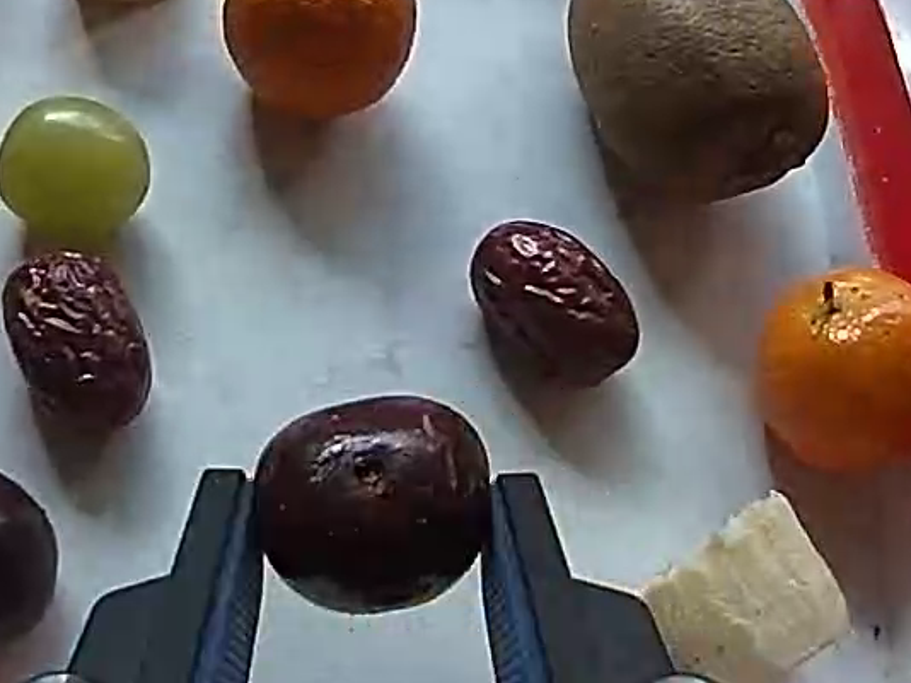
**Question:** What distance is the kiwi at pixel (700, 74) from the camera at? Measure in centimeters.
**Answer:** It's roughly 18.3 cm from the lens.

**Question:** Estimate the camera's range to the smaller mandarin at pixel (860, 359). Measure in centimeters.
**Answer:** Roughly 16.2 cm from the viewpoint.

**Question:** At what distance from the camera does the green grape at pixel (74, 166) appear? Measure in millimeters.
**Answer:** Close to 167 mm.

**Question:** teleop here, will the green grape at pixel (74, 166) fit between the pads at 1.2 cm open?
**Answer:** No.

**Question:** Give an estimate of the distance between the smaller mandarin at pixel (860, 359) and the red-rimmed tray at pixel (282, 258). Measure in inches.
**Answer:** Looks like 4.0 in.

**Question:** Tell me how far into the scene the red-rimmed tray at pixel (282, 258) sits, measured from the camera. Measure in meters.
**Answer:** It's 0.185 m away.

